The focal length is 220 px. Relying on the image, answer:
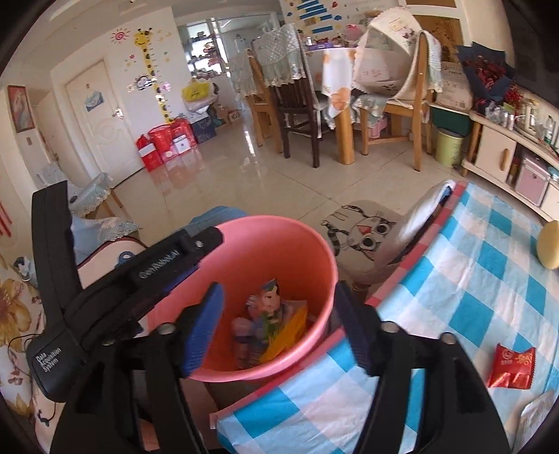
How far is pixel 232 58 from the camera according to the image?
1.248 m

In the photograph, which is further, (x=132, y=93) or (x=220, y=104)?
(x=220, y=104)

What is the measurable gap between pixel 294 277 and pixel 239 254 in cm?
9.0

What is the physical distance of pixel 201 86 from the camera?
2.308m

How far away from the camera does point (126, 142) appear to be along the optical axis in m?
2.236

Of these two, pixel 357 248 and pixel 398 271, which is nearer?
pixel 398 271

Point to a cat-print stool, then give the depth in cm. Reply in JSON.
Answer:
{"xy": [363, 234], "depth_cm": 53.9}

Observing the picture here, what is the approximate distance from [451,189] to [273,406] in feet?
1.471

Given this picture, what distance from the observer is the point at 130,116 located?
2.086 m

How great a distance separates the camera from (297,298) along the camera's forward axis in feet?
1.145

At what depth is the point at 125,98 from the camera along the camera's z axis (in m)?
1.919

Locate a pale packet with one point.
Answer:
[538, 416]

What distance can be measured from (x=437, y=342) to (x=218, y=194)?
149.9cm

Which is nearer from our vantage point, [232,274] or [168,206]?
[232,274]

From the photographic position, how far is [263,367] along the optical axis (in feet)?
0.473

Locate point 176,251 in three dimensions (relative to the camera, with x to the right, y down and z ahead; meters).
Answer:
(-0.055, 0.011, 0.104)

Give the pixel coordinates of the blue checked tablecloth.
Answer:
(472,297)

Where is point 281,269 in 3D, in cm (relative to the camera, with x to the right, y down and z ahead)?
(0.1, 5.9, 32.8)

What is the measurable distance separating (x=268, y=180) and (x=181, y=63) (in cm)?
253.9

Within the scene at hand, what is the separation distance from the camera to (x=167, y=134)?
226.1 centimetres

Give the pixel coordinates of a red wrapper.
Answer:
[512, 367]
